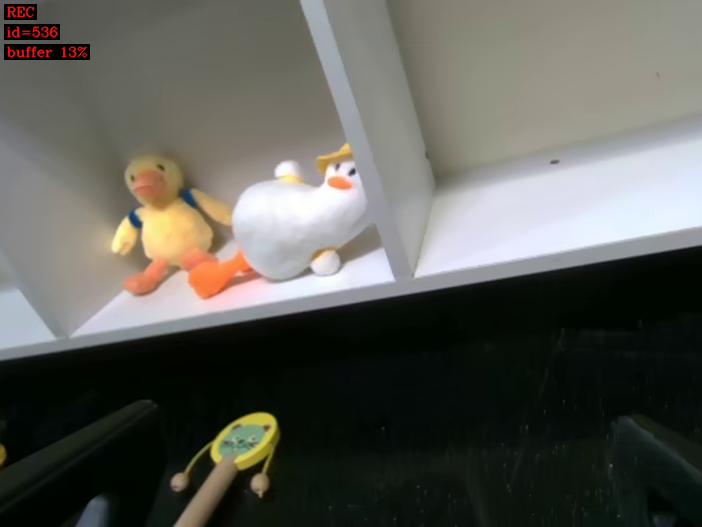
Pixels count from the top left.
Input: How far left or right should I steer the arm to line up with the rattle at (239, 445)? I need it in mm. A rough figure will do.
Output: 114 millimetres left
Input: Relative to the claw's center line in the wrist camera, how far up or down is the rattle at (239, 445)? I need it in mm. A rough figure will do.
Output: 199 millimetres down
